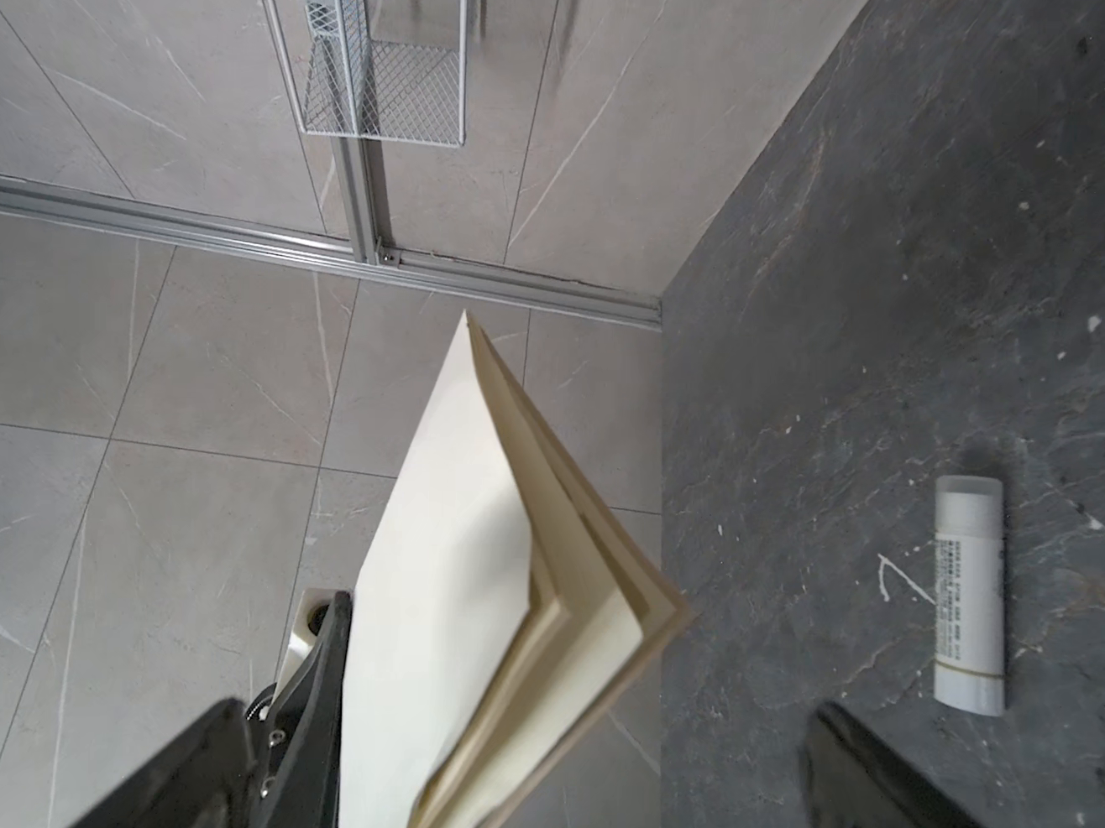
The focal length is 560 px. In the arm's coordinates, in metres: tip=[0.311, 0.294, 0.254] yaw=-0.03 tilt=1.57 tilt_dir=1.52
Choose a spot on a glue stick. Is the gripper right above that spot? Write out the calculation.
Glue stick: pixel (969, 593)
Where the gripper would land: (550, 730)
Gap right in the image: about -0.053 m (measured parallel to the ground, though from here the point appears right of the landing spot)
Gap up in the image: about 0.127 m
Image right, in the arm's axes = (cos(yaw), sin(yaw)) = (cos(-0.03), sin(-0.03)) = (1.000, -0.030)
Image up, in the arm's axes = (-sin(yaw), cos(yaw)) = (0.030, 1.000)
Move = gap right * image right + gap up * image up = -0.053 * (1.000, -0.030) + 0.127 * (0.030, 1.000) = (-0.049, 0.129) m
New position = tip + move = (0.311, 0.294) + (-0.049, 0.129) = (0.262, 0.423) m
Distance to move = sqrt((-0.049)^2 + 0.129^2) = 0.138 m
Lined up (within 0.02 m)? 0.138 >= 0.02, so no
